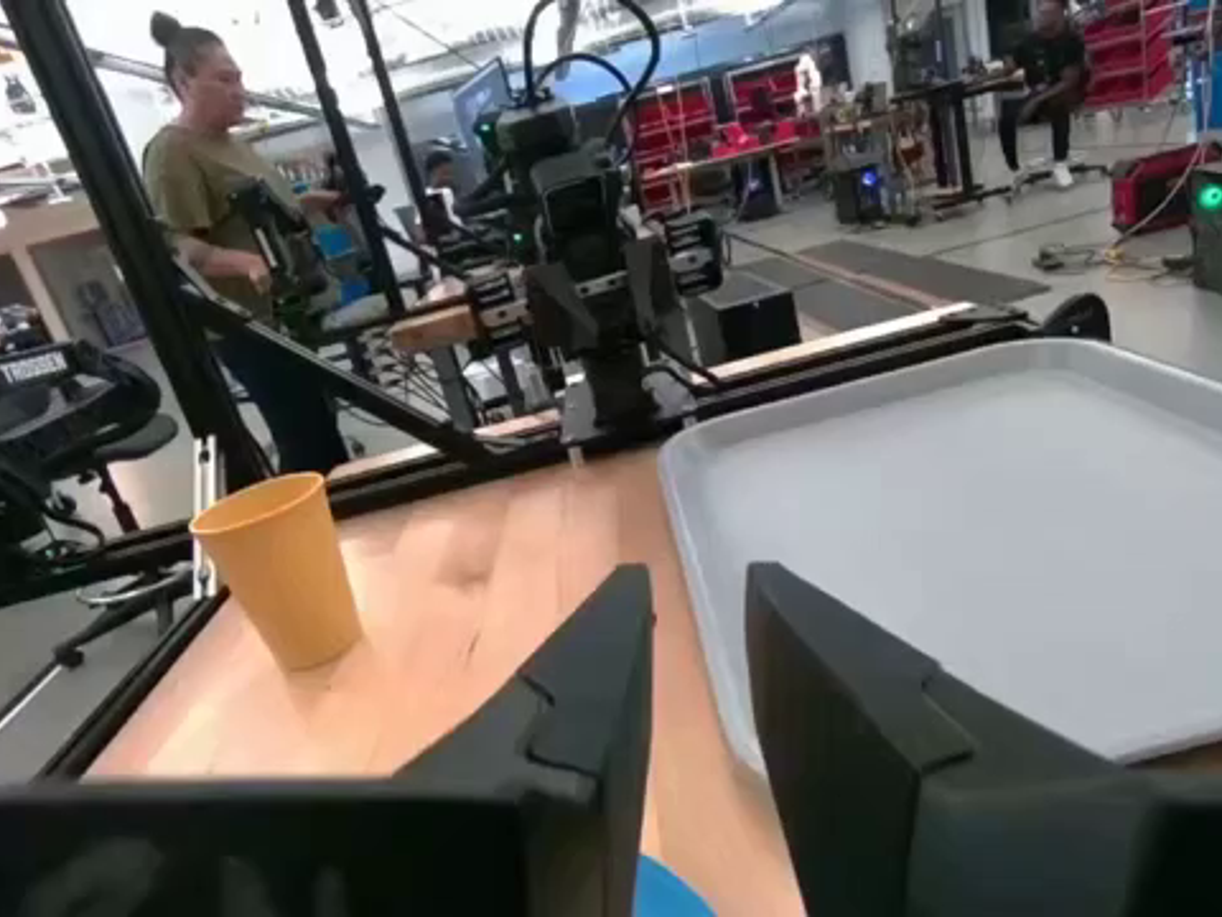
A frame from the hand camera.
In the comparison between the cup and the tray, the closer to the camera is the tray.
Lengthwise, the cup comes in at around 4.8 inches.
